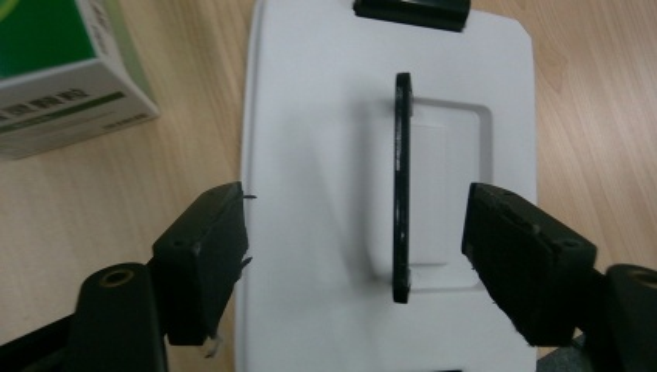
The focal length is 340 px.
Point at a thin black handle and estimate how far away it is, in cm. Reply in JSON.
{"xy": [402, 186], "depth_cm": 15.1}
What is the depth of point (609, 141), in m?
0.257
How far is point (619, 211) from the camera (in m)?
0.255
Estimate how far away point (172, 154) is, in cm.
18.9
